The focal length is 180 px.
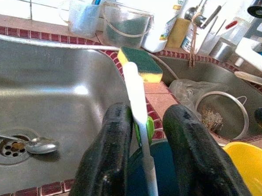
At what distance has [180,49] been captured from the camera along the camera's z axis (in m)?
0.595

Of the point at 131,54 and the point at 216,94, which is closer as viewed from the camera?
the point at 131,54

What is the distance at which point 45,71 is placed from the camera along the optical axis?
1.387ft

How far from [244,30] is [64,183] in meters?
0.738

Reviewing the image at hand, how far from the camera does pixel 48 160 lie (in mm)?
346

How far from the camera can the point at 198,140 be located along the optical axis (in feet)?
0.215

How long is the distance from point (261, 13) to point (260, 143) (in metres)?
0.272

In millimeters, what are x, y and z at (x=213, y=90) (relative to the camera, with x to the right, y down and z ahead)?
(292, -28, 617)

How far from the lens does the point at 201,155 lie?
60mm

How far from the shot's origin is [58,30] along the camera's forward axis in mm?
419

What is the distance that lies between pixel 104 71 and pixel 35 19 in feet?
0.655

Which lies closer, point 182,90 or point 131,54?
point 131,54

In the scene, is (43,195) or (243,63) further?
(243,63)

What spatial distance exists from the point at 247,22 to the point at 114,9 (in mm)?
523

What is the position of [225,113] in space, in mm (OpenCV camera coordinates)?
(322, 51, 589)

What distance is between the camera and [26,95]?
1.414 ft

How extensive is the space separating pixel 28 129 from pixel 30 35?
19.8cm

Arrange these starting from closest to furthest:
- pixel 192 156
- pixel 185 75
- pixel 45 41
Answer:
pixel 192 156
pixel 45 41
pixel 185 75

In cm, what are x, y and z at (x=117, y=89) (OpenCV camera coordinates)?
(-2.7, -1.9, 37.8)

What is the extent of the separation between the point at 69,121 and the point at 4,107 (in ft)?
0.462

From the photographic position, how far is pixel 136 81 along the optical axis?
0.285 feet

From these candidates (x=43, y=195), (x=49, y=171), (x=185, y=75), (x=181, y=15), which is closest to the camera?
(x=43, y=195)

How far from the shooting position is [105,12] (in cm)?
38.8
